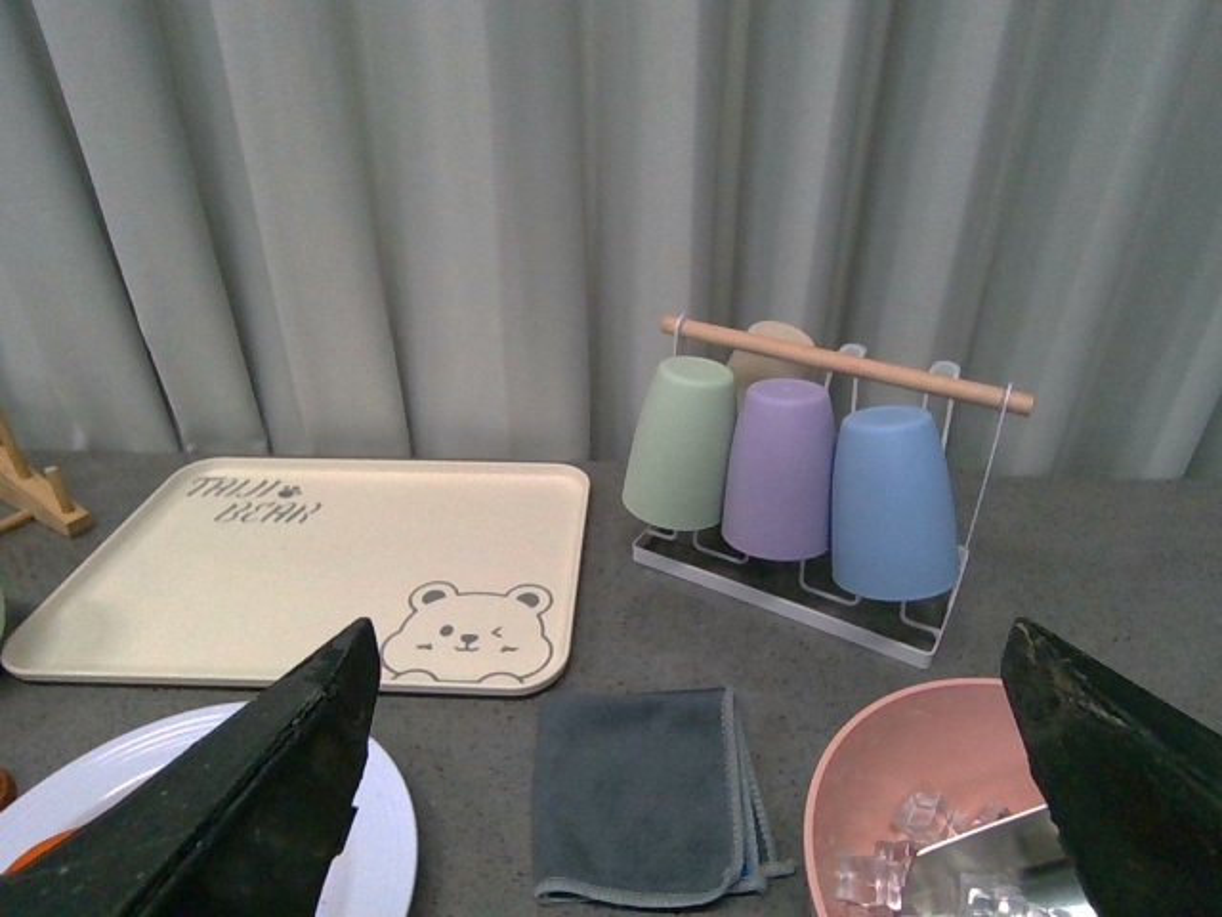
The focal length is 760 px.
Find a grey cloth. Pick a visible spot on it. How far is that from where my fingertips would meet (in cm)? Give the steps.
Where the fingertips would meet: at (671, 638), depth ≈ 10.0 cm
Grey cloth: at (652, 820), depth ≈ 40.1 cm
Ahead = object depth - fingertip depth = 40.1 - 10.0 = 30.1 cm
Right of the fingertips ≈ 1.3 cm
Down from the fingertips ≈ 16.4 cm
Distance = √(ahead² + right² + down²) = √(30.1² + 1.3² + 16.4²) = 34.3 cm
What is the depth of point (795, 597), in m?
0.554
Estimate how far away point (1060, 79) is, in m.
0.591
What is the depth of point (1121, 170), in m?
0.595
